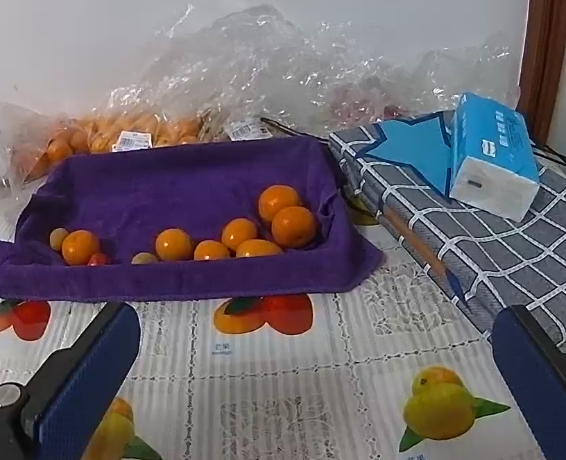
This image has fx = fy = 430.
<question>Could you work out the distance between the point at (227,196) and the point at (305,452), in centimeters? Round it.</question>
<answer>30 centimeters</answer>
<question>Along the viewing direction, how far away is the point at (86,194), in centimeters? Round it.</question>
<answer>About 49 centimeters.</answer>
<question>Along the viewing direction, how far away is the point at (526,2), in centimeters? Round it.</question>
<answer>Maybe 55 centimeters.</answer>
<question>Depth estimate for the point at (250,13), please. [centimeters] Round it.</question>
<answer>I'd say 55 centimeters.</answer>
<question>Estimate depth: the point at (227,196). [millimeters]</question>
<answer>Maybe 482 millimeters.</answer>
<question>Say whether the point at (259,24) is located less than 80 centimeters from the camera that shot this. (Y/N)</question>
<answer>Y</answer>
